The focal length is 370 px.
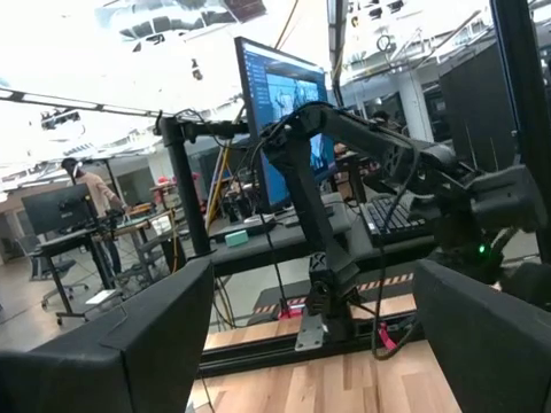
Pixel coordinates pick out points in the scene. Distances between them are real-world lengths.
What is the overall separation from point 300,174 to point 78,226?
3989mm

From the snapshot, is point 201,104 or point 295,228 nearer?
point 295,228

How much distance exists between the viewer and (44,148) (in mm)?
4779

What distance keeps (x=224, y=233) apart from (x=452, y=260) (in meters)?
0.723

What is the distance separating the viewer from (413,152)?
468 mm

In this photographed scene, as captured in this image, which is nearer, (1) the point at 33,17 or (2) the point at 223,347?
(2) the point at 223,347

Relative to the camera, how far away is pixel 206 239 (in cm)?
103.4

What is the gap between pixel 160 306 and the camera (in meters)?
0.075

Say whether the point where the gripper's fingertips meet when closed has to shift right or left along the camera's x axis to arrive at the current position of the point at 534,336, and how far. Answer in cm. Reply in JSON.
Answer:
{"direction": "right", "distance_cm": 3.2}

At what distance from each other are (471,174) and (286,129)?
27.1 centimetres

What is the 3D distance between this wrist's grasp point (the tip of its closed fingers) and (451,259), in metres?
0.467

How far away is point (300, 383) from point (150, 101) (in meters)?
4.735

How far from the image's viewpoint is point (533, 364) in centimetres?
6.1

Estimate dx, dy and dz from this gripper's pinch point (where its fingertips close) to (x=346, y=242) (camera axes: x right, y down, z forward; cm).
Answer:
(17.8, 7.7, 88.9)

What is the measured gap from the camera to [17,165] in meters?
4.697

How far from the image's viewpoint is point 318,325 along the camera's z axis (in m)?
0.703

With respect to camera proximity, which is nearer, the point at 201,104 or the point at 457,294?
the point at 457,294

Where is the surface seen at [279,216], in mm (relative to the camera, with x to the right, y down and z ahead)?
(14, 32, 1229)

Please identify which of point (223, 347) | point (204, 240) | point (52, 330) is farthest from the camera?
point (52, 330)

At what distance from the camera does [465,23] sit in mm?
4397

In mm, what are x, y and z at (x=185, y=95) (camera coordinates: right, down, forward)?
(-1139, -1400, 4724)

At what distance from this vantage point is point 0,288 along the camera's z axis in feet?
15.260

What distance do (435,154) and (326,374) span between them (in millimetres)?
379

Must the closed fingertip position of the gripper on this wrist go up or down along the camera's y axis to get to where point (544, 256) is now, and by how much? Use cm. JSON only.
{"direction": "down", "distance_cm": 5.7}

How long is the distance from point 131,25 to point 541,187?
4.048 metres

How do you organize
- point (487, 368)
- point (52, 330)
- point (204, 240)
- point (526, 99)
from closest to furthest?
point (487, 368), point (526, 99), point (204, 240), point (52, 330)

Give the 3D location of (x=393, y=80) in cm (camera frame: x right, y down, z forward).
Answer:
(149.3, -159.3, 469.1)
